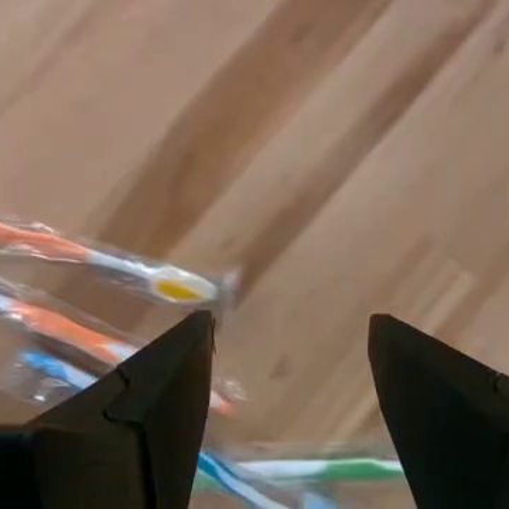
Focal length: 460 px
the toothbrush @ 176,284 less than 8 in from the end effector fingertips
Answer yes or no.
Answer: yes
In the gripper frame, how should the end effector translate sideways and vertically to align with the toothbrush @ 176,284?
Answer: left by 1.8 in and down by 1.4 in
